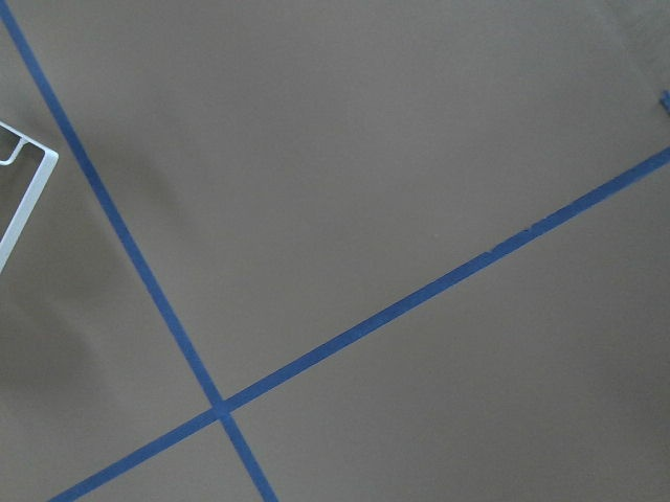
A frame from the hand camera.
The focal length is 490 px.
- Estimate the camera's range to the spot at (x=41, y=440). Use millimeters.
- 378 mm
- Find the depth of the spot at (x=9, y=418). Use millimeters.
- 381 mm
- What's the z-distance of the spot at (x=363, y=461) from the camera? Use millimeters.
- 356 mm
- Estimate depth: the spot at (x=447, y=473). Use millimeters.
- 351 mm
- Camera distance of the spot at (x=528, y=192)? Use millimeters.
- 355 mm
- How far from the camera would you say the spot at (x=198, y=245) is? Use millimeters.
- 374 mm
